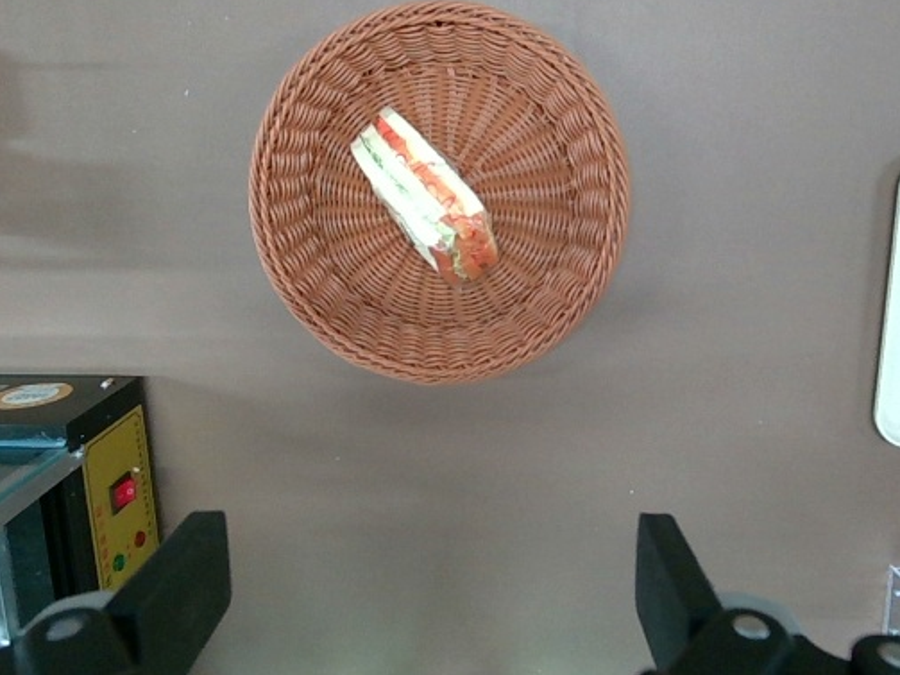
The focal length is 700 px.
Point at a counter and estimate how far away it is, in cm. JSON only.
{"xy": [773, 25], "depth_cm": 55.3}
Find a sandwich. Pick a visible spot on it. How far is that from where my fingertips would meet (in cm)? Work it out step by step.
Where the fingertips would meet: at (438, 523), depth: about 16.3 cm
Sandwich: at (424, 194), depth: about 48.4 cm
Forward = object depth - fingertip depth = 48.4 - 16.3 = 32.1 cm
Right of the fingertips: about -3.3 cm
Down from the fingertips: about -12.7 cm
Distance = sqrt(forward^2 + right^2 + down^2) = sqrt(32.1^2 + (-3.3)^2 + (-12.7)^2) = 34.7 cm
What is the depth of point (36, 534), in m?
0.508
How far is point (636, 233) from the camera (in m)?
0.592
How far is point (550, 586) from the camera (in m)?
0.668
